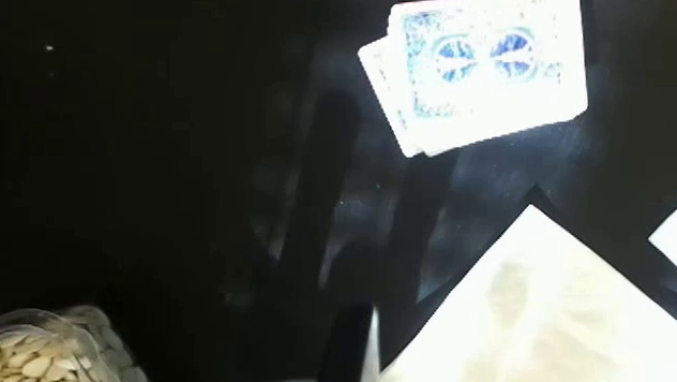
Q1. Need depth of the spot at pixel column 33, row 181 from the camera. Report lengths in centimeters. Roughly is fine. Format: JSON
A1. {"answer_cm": 48}

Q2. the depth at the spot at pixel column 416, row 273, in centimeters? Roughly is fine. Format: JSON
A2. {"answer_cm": 45}

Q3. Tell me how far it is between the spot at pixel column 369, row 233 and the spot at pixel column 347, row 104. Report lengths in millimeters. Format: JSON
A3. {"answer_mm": 74}

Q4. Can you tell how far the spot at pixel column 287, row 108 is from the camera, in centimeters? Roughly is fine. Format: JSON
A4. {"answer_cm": 44}

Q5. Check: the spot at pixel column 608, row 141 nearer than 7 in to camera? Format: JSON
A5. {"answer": false}

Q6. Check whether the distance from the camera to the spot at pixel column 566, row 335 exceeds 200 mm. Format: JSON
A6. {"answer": true}

